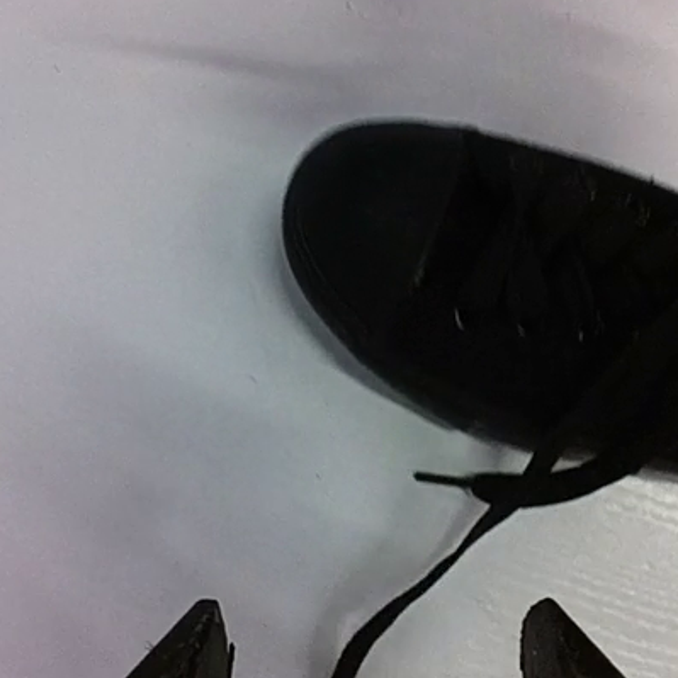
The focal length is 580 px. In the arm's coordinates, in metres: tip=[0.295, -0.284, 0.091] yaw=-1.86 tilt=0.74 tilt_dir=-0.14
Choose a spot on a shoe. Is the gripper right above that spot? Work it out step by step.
Shoe: pixel (556, 303)
Spot straight below the gripper: (421, 567)
Gap right in the picture ≈ 0.040 m
Gap up in the picture ≈ 0.072 m
Picture right, in the arm's axes = (cos(yaw), sin(yaw)) = (cos(-1.86), sin(-1.86)) = (-0.285, -0.958)
Picture up, in the arm's axes = (-sin(yaw), cos(yaw)) = (0.958, -0.285)
Move = gap right × picture right + gap up × picture up = 0.040 × (-0.285, -0.958) + 0.072 × (0.958, -0.285) = (0.058, -0.059) m
Target = tip + move = (0.295, -0.284) + (0.058, -0.059) = (0.353, -0.343) m
Length of the move = √(0.058² + (-0.059)²) = 0.083 m
Lined up (within 0.02 m)? 0.083 ≥ 0.02, so no
